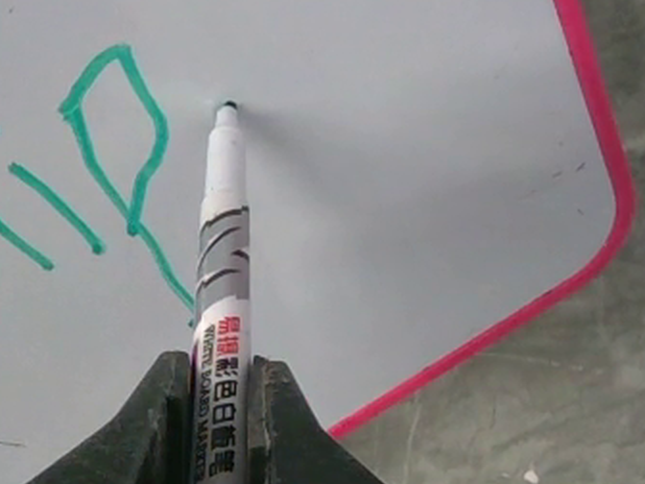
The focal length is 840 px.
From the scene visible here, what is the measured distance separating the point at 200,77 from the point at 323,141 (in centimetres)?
3.2

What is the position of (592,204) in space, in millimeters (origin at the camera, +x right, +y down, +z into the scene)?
(68, -9, 216)

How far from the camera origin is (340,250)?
20.3 centimetres

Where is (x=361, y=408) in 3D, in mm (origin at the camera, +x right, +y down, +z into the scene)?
(11, 48, 241)

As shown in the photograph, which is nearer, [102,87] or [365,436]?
[102,87]

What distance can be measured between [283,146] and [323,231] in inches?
1.06

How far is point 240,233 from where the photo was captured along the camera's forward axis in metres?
0.158

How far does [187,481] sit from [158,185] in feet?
0.266

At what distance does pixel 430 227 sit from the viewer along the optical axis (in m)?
0.206

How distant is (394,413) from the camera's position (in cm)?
28.2

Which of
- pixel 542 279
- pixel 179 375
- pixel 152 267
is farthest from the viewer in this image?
pixel 542 279

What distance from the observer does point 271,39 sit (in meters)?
0.162

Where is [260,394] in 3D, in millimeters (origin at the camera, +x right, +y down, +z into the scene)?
(-9, 22, 121)

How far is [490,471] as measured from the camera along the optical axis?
27.4cm

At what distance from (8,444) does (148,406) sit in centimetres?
12.2

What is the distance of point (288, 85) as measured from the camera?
170 millimetres

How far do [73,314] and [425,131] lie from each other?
92 millimetres

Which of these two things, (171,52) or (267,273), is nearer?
(171,52)

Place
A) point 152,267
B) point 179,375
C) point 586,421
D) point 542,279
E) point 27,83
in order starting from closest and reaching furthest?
1. point 179,375
2. point 27,83
3. point 152,267
4. point 542,279
5. point 586,421

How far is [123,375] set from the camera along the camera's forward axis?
8.25 inches

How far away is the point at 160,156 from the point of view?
173 millimetres

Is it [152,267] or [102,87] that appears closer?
[102,87]

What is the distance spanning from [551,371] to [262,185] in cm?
14.0
